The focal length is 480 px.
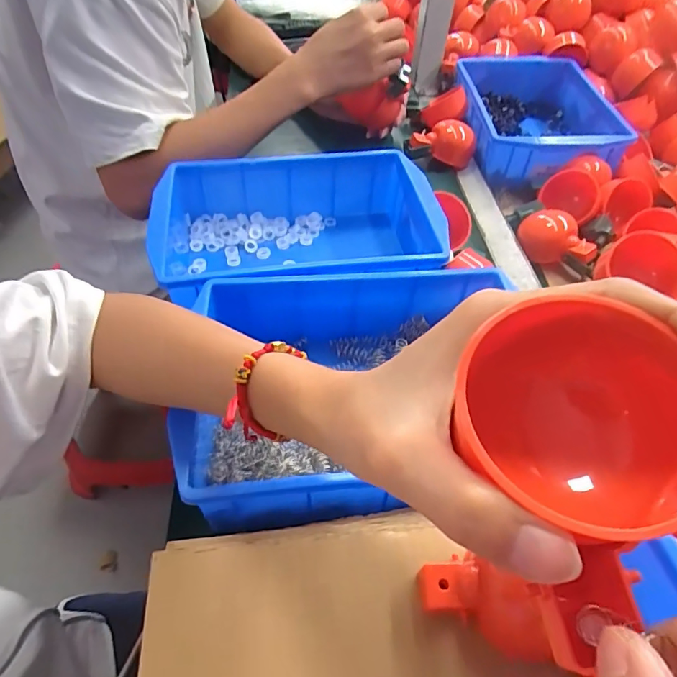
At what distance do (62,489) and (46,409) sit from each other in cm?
91.1

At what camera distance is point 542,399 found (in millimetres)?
148

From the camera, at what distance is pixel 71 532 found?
3.374 ft

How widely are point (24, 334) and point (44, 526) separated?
966mm

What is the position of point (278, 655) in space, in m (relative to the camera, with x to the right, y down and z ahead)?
(-0.028, 0.151, 0.228)

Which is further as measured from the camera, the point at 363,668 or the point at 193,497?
the point at 193,497

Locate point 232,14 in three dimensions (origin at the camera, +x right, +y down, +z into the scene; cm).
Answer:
(-16.5, -50.1, 75.1)

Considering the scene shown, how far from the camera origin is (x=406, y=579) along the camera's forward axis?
0.243 m

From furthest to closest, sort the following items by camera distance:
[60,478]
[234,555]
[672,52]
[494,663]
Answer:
[60,478]
[672,52]
[234,555]
[494,663]

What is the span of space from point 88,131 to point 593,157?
1.887 feet

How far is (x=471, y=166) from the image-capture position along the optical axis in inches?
24.91

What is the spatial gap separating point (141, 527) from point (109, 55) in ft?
3.111

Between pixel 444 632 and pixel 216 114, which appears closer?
pixel 444 632

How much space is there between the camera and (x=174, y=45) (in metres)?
0.529

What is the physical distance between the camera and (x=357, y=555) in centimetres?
25.0

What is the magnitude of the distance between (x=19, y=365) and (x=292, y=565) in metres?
0.182

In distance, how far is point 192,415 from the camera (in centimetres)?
28.2

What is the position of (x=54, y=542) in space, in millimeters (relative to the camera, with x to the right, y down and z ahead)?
(-603, 432, 1014)

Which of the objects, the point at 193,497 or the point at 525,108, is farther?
the point at 525,108

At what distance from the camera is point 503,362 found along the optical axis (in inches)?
6.01

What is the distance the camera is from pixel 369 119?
2.180ft

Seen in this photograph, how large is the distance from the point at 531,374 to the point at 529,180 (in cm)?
54.6

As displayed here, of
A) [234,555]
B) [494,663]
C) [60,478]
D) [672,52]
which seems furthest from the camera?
[60,478]
